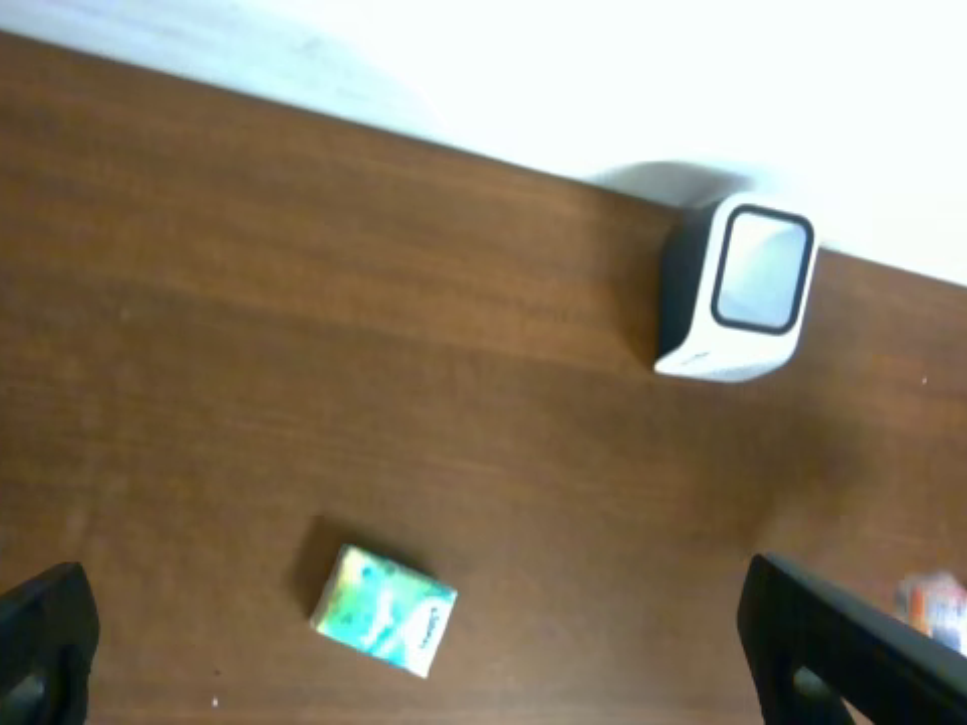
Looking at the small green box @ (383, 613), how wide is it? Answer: 0.075 m
